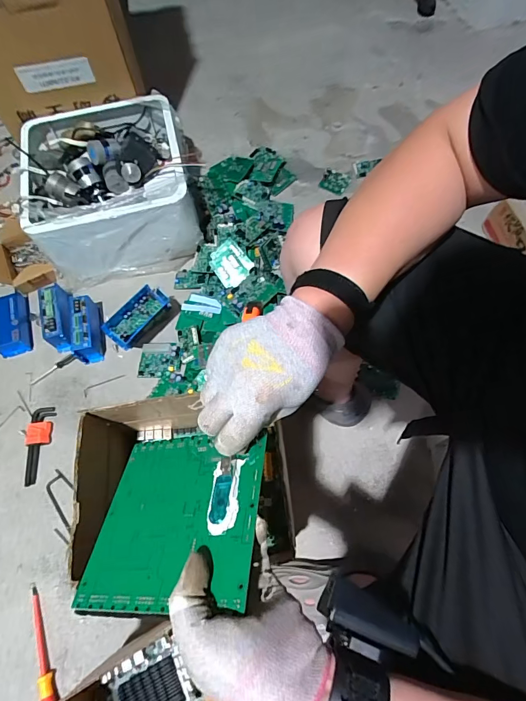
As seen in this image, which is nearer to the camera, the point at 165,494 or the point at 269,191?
the point at 165,494

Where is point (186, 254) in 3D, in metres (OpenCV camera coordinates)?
(-0.206, -0.259, 1.038)

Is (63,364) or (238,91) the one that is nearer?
(63,364)

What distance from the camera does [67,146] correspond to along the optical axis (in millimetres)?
944

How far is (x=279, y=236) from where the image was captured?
0.998m

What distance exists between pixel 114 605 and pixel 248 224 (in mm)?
921

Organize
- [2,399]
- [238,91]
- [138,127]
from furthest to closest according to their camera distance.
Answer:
[238,91], [138,127], [2,399]

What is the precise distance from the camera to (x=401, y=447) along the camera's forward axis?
84.8cm

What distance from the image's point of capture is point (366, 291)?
0.353 metres

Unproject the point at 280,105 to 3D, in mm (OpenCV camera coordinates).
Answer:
(58, -800, 1252)

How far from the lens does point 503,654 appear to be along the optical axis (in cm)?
30.8

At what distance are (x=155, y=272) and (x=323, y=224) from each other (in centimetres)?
70.1

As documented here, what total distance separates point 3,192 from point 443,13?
5.461 ft

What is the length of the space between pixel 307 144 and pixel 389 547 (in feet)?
3.650

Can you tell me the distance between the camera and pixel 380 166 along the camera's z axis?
381mm

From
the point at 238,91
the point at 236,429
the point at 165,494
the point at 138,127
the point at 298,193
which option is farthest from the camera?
the point at 238,91

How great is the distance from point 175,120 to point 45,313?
1.899 feet

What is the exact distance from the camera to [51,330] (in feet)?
2.970

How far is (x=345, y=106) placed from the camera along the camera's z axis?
4.052ft

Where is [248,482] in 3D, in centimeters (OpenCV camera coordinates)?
(-1.3, 11.3, 32.8)

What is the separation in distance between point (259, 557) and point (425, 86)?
1525 millimetres

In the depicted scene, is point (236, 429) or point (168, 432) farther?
point (168, 432)

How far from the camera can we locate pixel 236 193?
107.7cm
